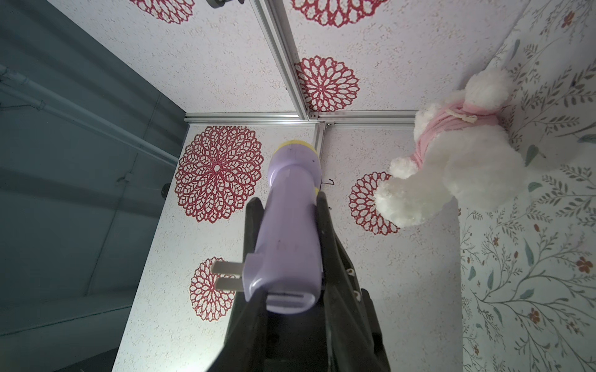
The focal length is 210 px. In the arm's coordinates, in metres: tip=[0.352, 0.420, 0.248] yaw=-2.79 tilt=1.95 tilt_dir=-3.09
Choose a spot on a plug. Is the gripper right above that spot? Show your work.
Plug: pixel (232, 268)
Going straight down, the gripper lands at: (296, 300)
Error right in the image ≈ -0.002 m
Error up in the image ≈ -0.009 m (measured parallel to the ground, though from here the point appears above the landing spot)
Image right, in the arm's axes = (cos(yaw), sin(yaw)) = (cos(-2.79), sin(-2.79)) = (-0.939, -0.344)
Image up, in the arm's axes = (-sin(yaw), cos(yaw)) = (0.344, -0.939)
Move = error right × image right + error up × image up = -0.002 × (-0.939, -0.344) + (-0.009) × (0.344, -0.939) = (-0.001, 0.009) m
Goal = tip + move = (0.352, 0.420) + (-0.001, 0.009) = (0.351, 0.429) m
Length of the move = √((-0.001)² + 0.009²) = 0.009 m
Lined up (within 0.02 m)? 0.009 < 0.02, so yes
